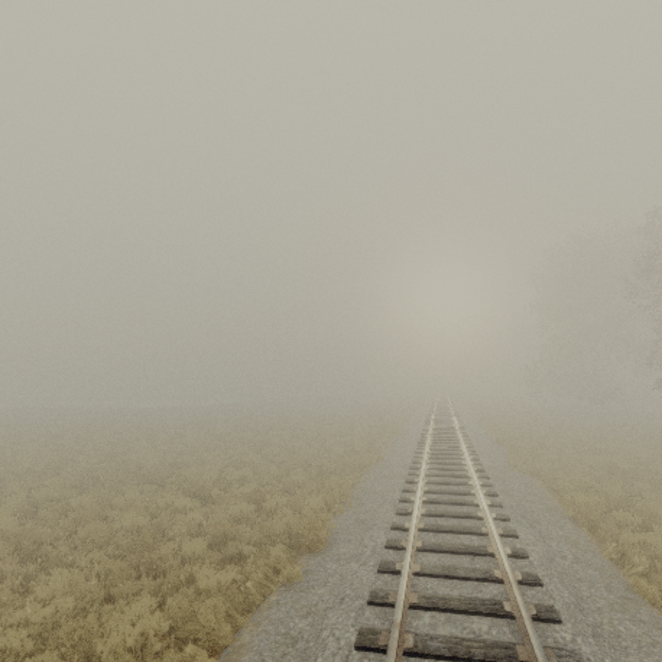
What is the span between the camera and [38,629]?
270 inches

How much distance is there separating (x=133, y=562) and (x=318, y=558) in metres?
3.50

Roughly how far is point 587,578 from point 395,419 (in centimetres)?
2980

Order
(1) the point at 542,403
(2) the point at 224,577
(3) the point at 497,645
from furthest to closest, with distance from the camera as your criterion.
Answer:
(1) the point at 542,403 → (2) the point at 224,577 → (3) the point at 497,645

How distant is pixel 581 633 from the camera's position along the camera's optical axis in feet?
18.9

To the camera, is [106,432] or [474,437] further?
[106,432]

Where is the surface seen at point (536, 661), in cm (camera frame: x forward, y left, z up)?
(490, -215, -345)

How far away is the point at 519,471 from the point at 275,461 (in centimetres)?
929

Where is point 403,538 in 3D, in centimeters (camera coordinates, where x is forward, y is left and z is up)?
(917, -144, -407)

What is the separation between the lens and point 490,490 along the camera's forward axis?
41.6 ft

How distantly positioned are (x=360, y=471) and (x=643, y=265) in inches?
794

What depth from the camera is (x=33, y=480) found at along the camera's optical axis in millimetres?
16249

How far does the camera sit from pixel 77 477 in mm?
15218

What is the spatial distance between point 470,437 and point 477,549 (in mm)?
16647

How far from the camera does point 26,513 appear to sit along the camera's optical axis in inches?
484

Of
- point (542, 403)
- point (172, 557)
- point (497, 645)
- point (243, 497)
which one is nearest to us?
point (497, 645)

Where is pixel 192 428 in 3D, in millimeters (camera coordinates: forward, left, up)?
(30312, 8889, -6350)

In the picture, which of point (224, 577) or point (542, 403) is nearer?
point (224, 577)

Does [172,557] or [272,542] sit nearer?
[172,557]

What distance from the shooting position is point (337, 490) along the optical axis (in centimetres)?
1345

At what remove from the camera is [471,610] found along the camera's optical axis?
623cm

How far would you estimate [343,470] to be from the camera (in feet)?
54.8
